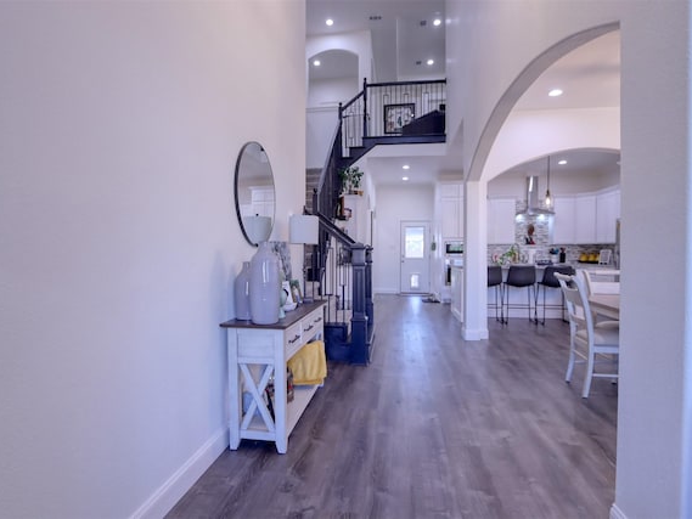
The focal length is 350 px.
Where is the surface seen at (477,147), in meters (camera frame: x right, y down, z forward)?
(1.49, -1.27, 3.99)

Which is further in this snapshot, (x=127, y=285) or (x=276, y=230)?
(x=276, y=230)

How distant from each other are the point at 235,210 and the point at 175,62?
0.90 m

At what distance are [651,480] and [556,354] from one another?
3257mm

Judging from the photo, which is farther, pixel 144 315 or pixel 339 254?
pixel 339 254

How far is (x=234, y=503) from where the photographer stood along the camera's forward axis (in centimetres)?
170

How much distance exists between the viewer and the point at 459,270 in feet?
21.7

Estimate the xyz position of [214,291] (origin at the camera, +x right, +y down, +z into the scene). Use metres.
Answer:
(-0.78, 0.19, 2.08)

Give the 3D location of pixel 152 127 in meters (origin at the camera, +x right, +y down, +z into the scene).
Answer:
(-0.86, -0.59, 1.55)

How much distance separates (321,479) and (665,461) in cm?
149

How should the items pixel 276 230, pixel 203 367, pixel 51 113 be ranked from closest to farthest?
1. pixel 51 113
2. pixel 203 367
3. pixel 276 230

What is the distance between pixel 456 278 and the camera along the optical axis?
6.82 m

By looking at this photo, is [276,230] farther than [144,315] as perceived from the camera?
Yes

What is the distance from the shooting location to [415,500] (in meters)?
1.74

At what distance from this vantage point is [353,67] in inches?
344

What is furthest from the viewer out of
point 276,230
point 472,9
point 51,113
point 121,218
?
point 472,9

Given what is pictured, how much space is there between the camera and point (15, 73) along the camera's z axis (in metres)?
1.00

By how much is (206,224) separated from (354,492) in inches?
64.6

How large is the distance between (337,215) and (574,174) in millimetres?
5455

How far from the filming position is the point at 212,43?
2037mm

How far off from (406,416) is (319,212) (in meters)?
2.76

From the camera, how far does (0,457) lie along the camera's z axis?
971 mm

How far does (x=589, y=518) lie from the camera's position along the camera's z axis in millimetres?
1626
